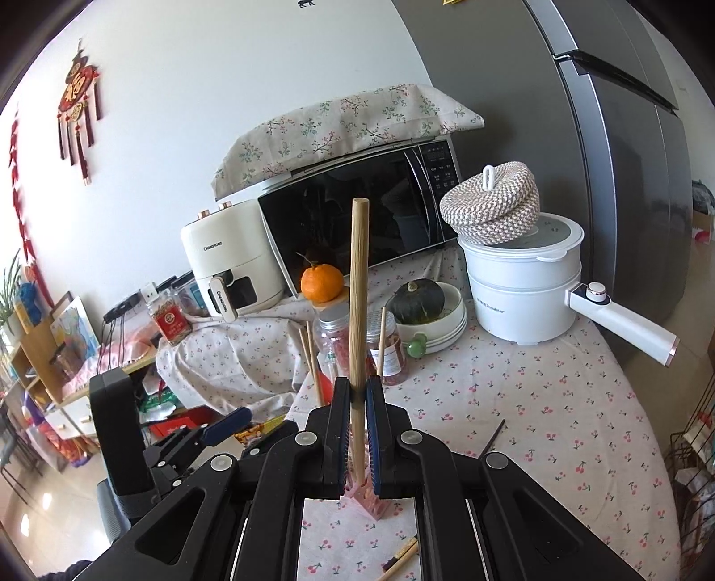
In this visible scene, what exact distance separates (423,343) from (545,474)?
277mm

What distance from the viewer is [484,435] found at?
31.8 centimetres

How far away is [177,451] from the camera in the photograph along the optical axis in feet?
0.542

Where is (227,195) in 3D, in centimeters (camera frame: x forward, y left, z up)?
(45.1, 25.5, 22.9)

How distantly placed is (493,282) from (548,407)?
0.689 feet

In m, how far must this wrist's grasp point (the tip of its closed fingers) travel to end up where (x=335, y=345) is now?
0.311

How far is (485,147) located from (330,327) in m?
0.655

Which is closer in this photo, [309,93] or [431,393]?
[431,393]

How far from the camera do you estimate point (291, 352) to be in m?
0.679

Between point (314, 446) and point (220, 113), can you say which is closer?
point (314, 446)

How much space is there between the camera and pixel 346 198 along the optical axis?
54.9 centimetres

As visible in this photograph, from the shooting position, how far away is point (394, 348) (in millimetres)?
427

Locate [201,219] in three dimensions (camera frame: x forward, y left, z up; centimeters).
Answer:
(56.5, 38.5, 23.1)

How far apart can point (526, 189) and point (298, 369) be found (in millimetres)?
636

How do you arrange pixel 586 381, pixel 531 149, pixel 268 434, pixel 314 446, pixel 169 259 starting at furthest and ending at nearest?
pixel 169 259 → pixel 531 149 → pixel 586 381 → pixel 268 434 → pixel 314 446

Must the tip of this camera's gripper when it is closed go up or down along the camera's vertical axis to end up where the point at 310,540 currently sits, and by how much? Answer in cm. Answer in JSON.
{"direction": "down", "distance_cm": 24.5}

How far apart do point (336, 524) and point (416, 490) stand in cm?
29.9

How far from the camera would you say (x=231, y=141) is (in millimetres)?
692

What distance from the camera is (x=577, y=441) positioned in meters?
0.242

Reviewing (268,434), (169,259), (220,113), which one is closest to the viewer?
(268,434)

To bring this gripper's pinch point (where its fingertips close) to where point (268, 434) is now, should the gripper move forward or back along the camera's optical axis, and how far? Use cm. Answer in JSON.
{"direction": "forward", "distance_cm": 5.2}

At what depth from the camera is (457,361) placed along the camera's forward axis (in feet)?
1.492

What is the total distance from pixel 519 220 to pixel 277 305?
591 millimetres

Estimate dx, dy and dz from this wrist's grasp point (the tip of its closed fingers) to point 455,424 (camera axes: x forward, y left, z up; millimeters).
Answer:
(223, -135, -120)

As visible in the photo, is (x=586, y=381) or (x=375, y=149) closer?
(x=586, y=381)

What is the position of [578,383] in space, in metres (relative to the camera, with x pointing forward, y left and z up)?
(0.311, -0.332, -0.104)

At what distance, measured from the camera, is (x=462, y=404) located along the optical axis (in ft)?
1.237
